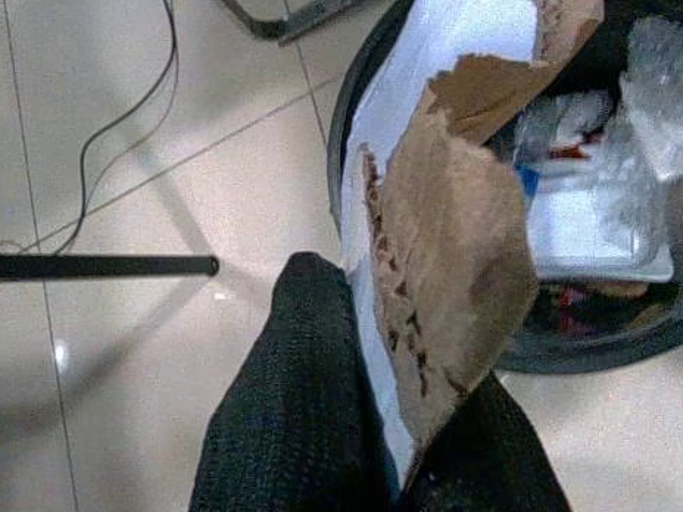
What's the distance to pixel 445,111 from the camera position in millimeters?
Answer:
About 62 millimeters.
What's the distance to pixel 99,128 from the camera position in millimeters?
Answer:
About 906 millimeters.
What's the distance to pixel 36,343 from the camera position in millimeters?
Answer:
About 969 millimeters.
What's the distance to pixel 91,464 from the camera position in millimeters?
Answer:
About 897 millimeters.
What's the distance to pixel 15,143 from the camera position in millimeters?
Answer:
About 1011 millimeters.
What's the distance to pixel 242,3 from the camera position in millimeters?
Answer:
About 775 millimeters.
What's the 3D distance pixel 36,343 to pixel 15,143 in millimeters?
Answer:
About 354 millimeters.
